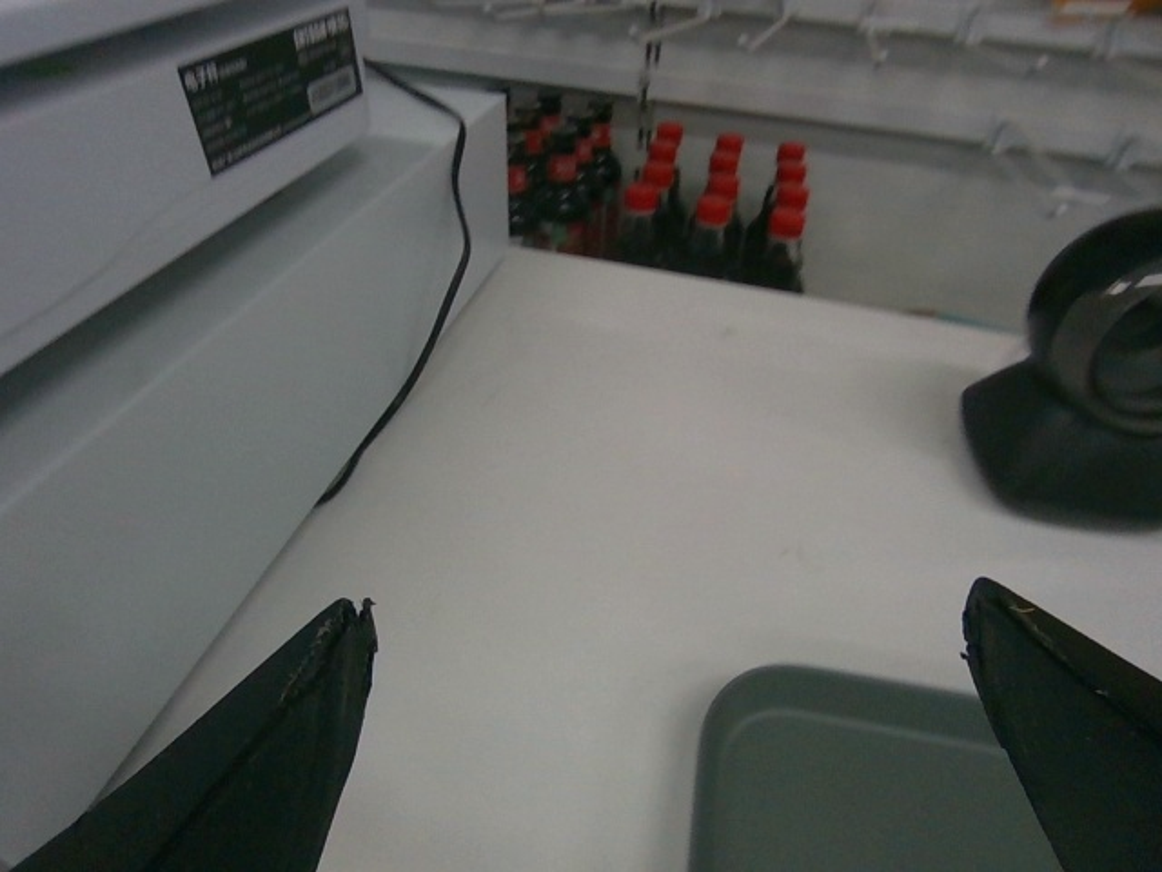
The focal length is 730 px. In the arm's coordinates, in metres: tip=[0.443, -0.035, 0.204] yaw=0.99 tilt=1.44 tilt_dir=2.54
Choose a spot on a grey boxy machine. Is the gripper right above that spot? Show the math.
Grey boxy machine: at (162, 311)
Spot straight below the gripper: below the image
Offset right in the image ≈ -0.142 m
Offset up in the image ≈ 0.151 m
Image right, in the arm's axes = (cos(yaw), sin(yaw)) = (cos(0.99), sin(0.99)) = (0.549, 0.836)
Image up, in the arm's axes = (-sin(yaw), cos(yaw)) = (-0.836, 0.549)
Move = offset right × image right + offset up × image up = -0.142 × (0.549, 0.836) + 0.151 × (-0.836, 0.549) = (-0.204, -0.036) m
New position = tip + move = (0.443, -0.035) + (-0.204, -0.036) = (0.239, -0.071) m
Distance to move = √((-0.204)² + (-0.036)²) = 0.207 m
Lined up (within 0.02 m)? 0.207 ≥ 0.02, so no
